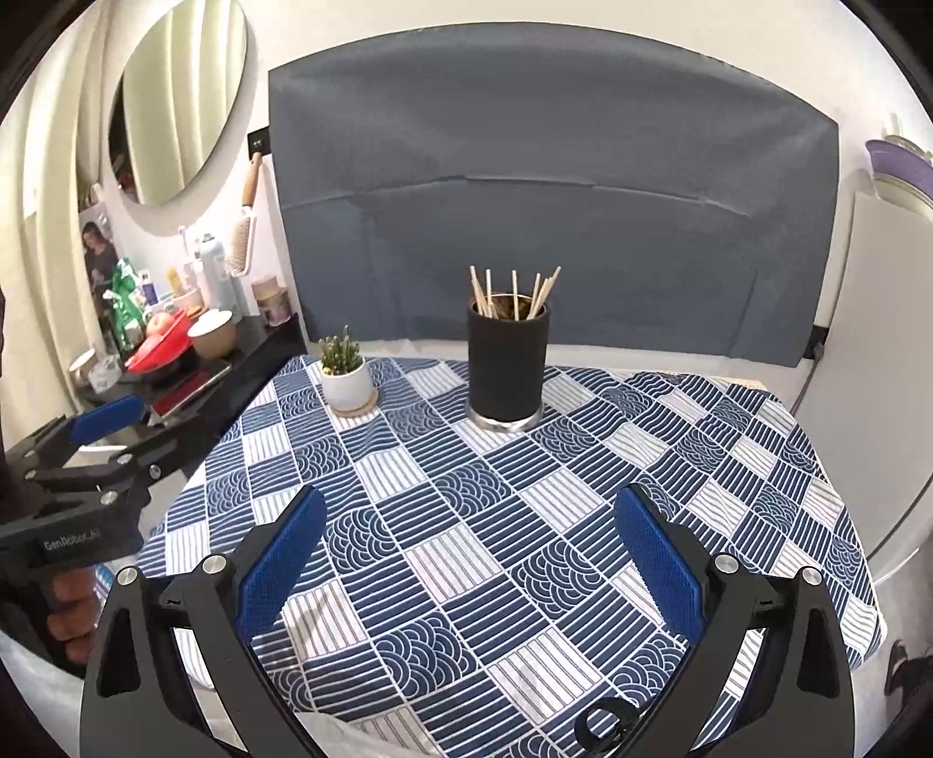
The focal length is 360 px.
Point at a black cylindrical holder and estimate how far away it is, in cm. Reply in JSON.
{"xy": [507, 348], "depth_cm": 42.7}
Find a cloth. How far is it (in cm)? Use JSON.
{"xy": [471, 598], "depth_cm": 29.6}
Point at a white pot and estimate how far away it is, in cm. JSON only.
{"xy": [348, 393], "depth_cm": 50.4}
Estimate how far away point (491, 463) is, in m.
0.444
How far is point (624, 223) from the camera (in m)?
0.518
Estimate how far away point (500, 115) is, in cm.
44.8
